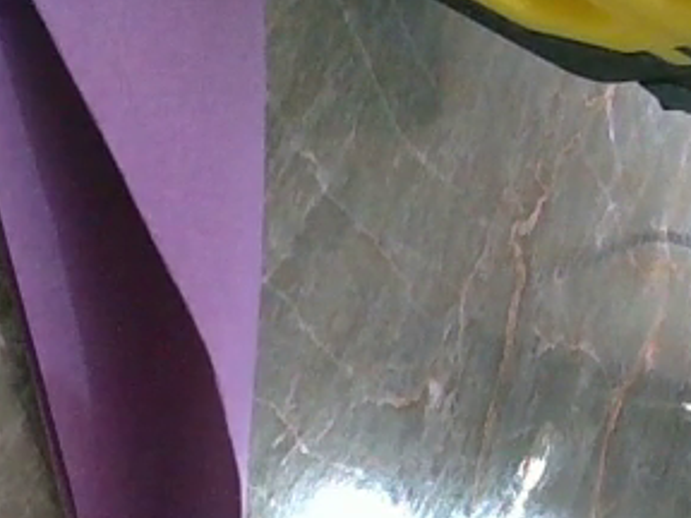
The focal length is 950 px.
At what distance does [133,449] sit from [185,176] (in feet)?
0.081

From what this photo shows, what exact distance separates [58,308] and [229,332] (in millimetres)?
17

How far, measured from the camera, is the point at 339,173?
0.115 meters

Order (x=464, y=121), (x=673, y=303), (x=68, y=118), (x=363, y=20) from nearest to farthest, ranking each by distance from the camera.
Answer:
(x=68, y=118) → (x=363, y=20) → (x=464, y=121) → (x=673, y=303)

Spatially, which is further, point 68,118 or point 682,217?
point 682,217

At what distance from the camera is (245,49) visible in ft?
0.291

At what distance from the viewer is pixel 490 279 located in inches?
5.99

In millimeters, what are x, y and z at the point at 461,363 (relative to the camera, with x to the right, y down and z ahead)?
(17, 16, 146)

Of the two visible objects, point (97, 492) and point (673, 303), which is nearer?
point (97, 492)

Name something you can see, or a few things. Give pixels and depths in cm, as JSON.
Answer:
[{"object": "paper", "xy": [133, 264], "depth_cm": 8.1}]

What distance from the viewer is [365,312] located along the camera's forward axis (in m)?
0.122

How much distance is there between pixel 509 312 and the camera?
0.523ft

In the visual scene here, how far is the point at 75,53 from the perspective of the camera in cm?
7.3

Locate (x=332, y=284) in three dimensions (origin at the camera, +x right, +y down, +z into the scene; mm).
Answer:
(-2, 3, 115)

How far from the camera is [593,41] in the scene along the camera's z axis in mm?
105

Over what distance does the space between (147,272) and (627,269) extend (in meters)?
0.148

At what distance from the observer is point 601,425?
20.2cm

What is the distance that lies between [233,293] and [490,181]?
72 millimetres
